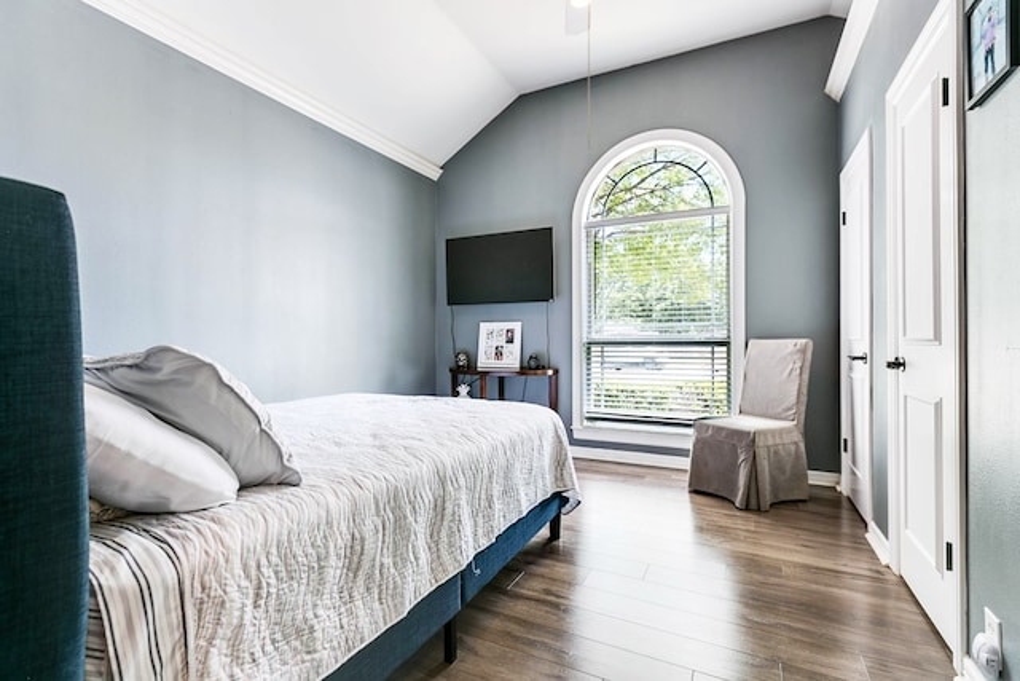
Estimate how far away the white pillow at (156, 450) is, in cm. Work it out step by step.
Endpoints: (84, 414), (237, 495)
Physical size ≈ 33.1 cm
Size in the image = √((237 − 84)² + (495 − 414)²) = 173 px
Focal length ≈ 480 px
Distance = focal length × physical size / size in the image = 480 × 33.1 / 173 = 91.8 cm
